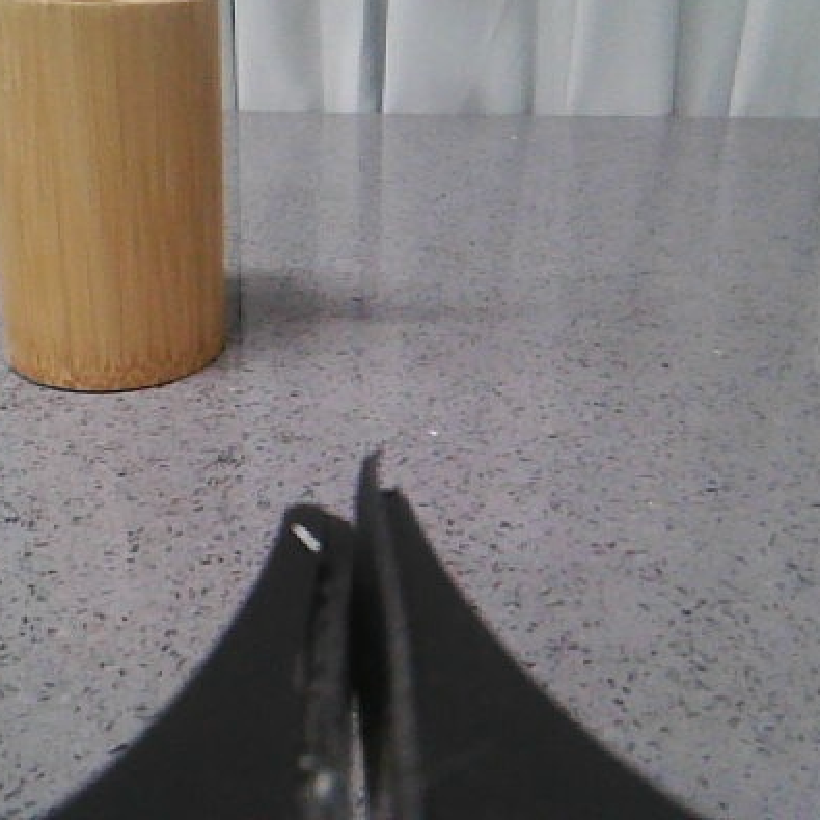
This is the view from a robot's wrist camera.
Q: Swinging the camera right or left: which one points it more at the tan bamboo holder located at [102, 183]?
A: left
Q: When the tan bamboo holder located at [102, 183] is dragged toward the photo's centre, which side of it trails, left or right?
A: left
